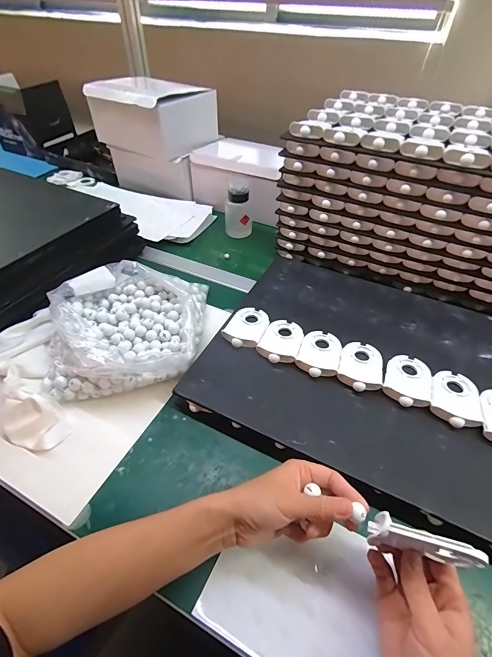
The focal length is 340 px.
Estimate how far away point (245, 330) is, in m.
0.523
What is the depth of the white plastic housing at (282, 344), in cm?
51.4
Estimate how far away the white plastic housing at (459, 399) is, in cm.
43.9
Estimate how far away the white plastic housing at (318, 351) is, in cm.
49.8
